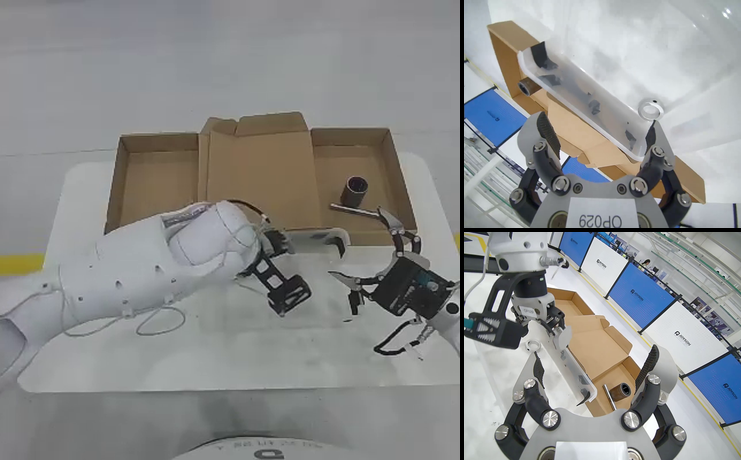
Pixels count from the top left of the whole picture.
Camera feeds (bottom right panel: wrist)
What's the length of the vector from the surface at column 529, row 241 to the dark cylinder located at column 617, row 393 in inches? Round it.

approx. 17 inches

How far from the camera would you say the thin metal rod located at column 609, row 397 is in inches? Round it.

approx. 17 inches

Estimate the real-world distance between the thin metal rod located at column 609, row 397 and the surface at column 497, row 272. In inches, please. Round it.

approx. 62 inches

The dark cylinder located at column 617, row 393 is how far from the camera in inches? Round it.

approx. 16 inches

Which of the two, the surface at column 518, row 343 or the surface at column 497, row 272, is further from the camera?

the surface at column 497, row 272

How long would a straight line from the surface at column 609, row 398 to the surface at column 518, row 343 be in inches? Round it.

approx. 14 inches

